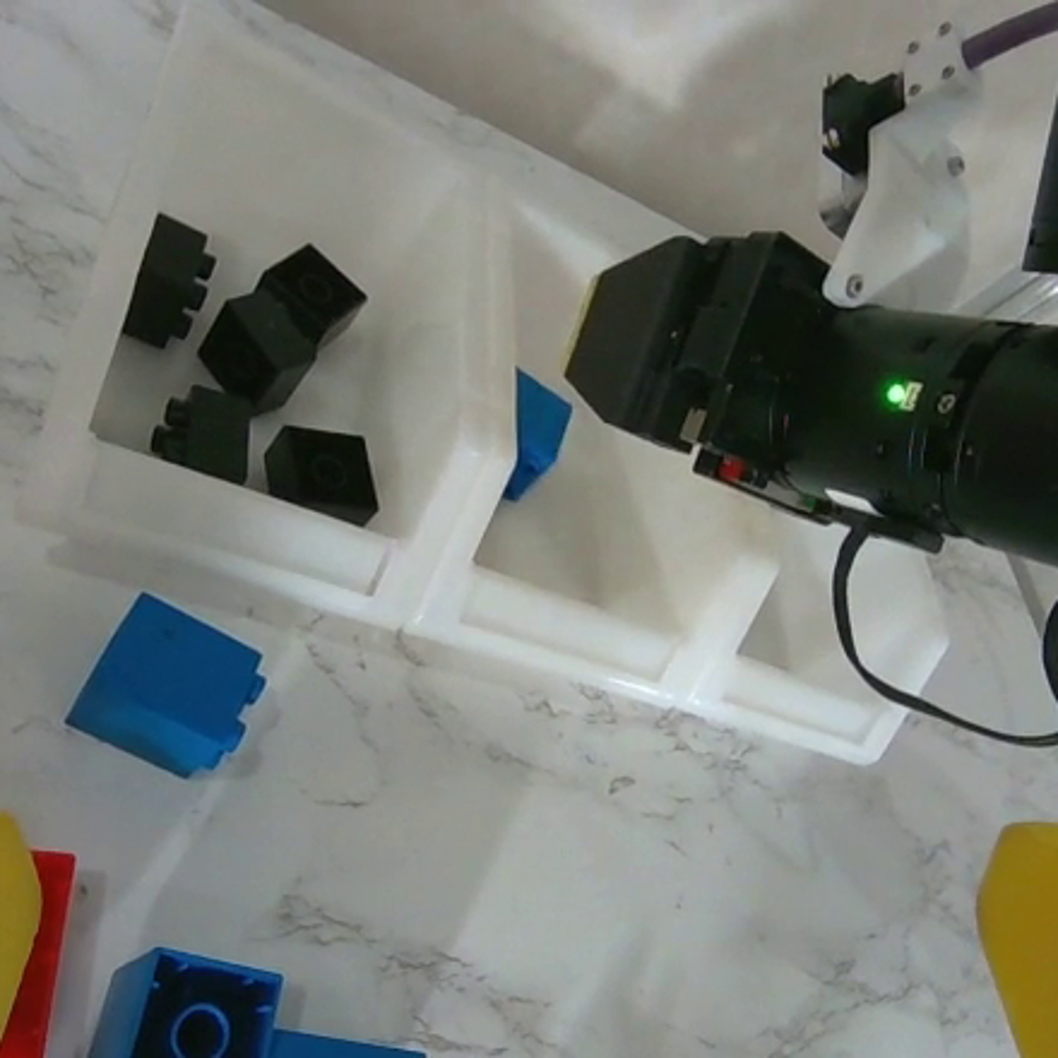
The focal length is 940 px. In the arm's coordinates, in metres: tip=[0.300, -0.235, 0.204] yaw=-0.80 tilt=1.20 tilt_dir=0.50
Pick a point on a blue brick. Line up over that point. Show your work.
Blue brick: pixel (188, 1023)
Where the gripper would land: (54, 1055)
Gap right in the picture ≈ 0.020 m
Gap up in the picture ≈ 0.005 m
Picture right, in the arm's axes = (cos(yaw), sin(yaw)) = (cos(-0.80), sin(-0.80)) = (0.697, -0.717)
Picture up, in the arm's axes = (-sin(yaw), cos(yaw)) = (0.717, 0.697)
Move = gap right × picture right + gap up × picture up = 0.020 × (0.697, -0.717) + 0.005 × (0.717, 0.697) = (0.018, -0.011) m
Target = tip + move = (0.300, -0.235) + (0.018, -0.011) = (0.318, -0.246) m
Length of the move = √(0.018² + (-0.011)²) = 0.021 m
Lined up to begin with (within 0.02 m)? 0.021 ≥ 0.02, so no
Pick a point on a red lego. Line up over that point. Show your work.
Red lego: pixel (22, 1051)
Where the gripper would land: (54, 1055)
Gap right in the picture ≈ -0.011 m
Gap up in the picture ≈ -0.002 m
Picture right, in the arm's axes = (cos(yaw), sin(yaw)) = (cos(-0.80), sin(-0.80)) = (0.697, -0.717)
Picture up, in the arm's axes = (-sin(yaw), cos(yaw)) = (0.717, 0.697)
Move = gap right × picture right + gap up × picture up = -0.011 × (0.697, -0.717) + (-0.002) × (0.717, 0.697) = (-0.009, 0.006) m
Target = tip + move = (0.300, -0.235) + (-0.009, 0.006) = (0.291, -0.229) m
Length of the move = √((-0.009)² + 0.006²) = 0.011 m
Lined up to begin with (within 0.02 m)? 0.011 < 0.02, so yes
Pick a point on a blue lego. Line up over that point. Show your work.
Blue lego: pixel (171, 684)
Where the gripper would land: (54, 1055)
Gap right in the picture ≈ 0.000 m
Gap up in the picture ≈ 0.088 m
Picture right, in the arm's axes = (cos(yaw), sin(yaw)) = (cos(-0.80), sin(-0.80)) = (0.697, -0.717)
Picture up, in the arm's axes = (-sin(yaw), cos(yaw)) = (0.717, 0.697)
Move = gap right × picture right + gap up × picture up = 0.000 × (0.697, -0.717) + 0.088 × (0.717, 0.697) = (0.063, 0.061) m
Target = tip + move = (0.300, -0.235) + (0.063, 0.061) = (0.363, -0.174) m
Length of the move = √(0.063² + 0.061²) = 0.088 m
Lined up to begin with (within 0.02 m)? 0.088 ≥ 0.02, so no
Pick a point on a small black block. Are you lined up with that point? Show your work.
Small black block: pixel (316, 470)
Where the gripper would land: (54, 1055)
Gap right in the picture ≈ 0.031 m
Gap up in the picture ≈ 0.181 m
Picture right, in the arm's axes = (cos(yaw), sin(yaw)) = (cos(-0.80), sin(-0.80)) = (0.697, -0.717)
Picture up, in the arm's axes = (-sin(yaw), cos(yaw)) = (0.717, 0.697)
Move = gap right × picture right + gap up × picture up = 0.031 × (0.697, -0.717) + 0.181 × (0.717, 0.697) = (0.151, 0.104) m
Target = tip + move = (0.300, -0.235) + (0.151, 0.104) = (0.451, -0.131) m
Length of the move = √(0.151² + 0.104²) = 0.183 m
Lined up (within 0.02 m)? 0.183 ≥ 0.02, so no
